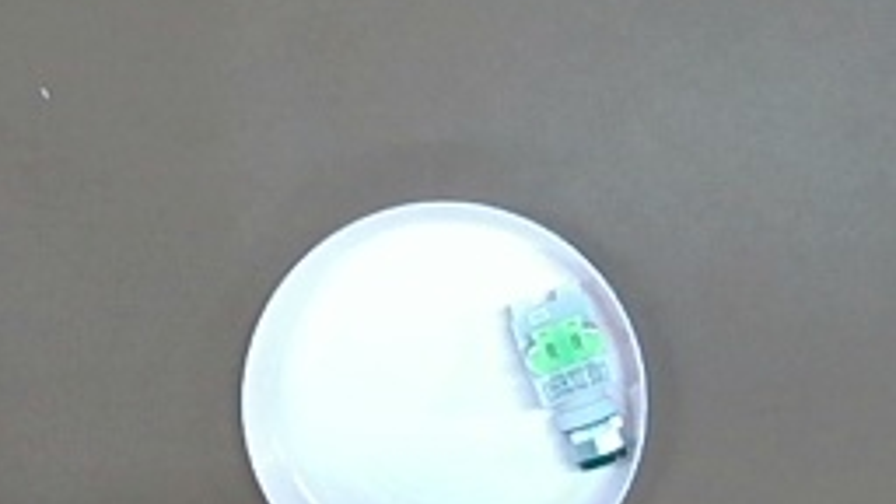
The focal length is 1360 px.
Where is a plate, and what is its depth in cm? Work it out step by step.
Pixel: (411, 460)
Opposite edges: (243, 404), (645, 404)
Span in pixels = 645 - 243 = 402 px
Physical span ~ 18.4 cm
Depth = focal length * physical span / span in pixels = 1360 * 18.4 / 402 = 62.2 cm
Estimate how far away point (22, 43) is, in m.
0.625
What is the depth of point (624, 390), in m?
0.618
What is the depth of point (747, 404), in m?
0.634
